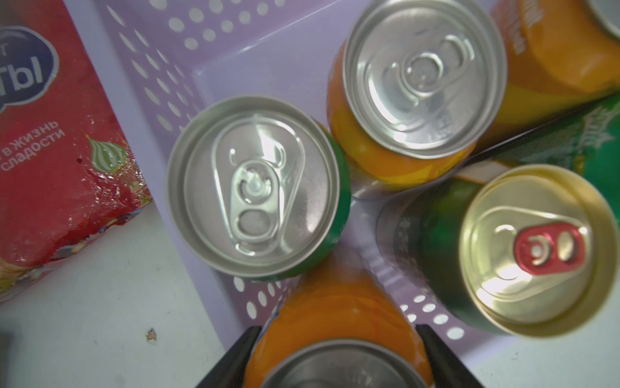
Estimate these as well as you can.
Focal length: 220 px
Pick the nearer of the orange can located at (335,309) and the spot at pixel (169,43). Answer: the orange can located at (335,309)
Which of the spot at pixel (132,142) and the spot at pixel (191,246) is the camera farther from? Answer: the spot at pixel (132,142)
Measure the straight-line distance from the spot at pixel (132,142) to the orange can located at (335,309). I need it in meters. Answer: approximately 0.115 m
Estimate the camera's range to the spot at pixel (208,345). I need it in meters. Answer: approximately 0.182 m
Between the spot at pixel (191,246) and the spot at pixel (121,164), what's the distance? I need it in meters. Answer: approximately 0.126 m
